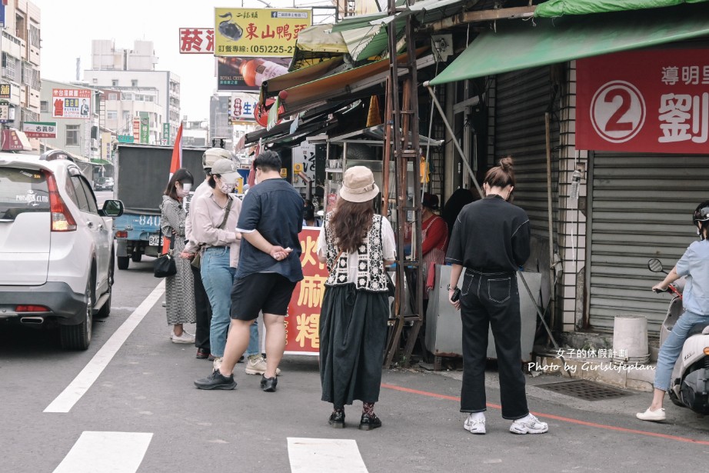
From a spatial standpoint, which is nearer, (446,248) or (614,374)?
(614,374)

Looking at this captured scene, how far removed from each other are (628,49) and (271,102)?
5.99 meters

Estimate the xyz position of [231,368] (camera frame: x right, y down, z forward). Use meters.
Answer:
(-0.96, 1.04, 6.89)

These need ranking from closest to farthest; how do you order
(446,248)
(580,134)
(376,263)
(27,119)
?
(376,263) → (580,134) → (446,248) → (27,119)

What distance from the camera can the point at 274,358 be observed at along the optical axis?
687 centimetres

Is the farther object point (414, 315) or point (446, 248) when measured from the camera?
point (446, 248)

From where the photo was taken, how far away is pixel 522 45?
734cm

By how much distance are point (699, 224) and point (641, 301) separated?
2274 mm

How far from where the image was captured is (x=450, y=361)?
26.9 ft

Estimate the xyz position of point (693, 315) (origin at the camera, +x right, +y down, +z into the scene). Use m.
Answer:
(2.34, 0.55, 6.06)

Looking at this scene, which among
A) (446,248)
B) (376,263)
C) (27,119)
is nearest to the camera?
(376,263)

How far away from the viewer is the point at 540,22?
7.64 meters

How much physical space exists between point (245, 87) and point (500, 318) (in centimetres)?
2070

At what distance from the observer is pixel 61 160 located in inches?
336

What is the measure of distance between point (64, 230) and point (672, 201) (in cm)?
548

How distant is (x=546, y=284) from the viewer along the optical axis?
855 cm

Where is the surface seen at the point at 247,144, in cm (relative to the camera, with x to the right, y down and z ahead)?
(-210, -179, 1719)

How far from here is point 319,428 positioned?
5.88 meters

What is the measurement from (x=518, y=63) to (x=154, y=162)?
12.8 metres

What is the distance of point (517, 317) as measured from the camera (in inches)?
234

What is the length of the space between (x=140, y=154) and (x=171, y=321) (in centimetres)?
1008

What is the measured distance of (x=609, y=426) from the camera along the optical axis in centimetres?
624

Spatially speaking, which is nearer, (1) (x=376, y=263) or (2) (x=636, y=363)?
(1) (x=376, y=263)
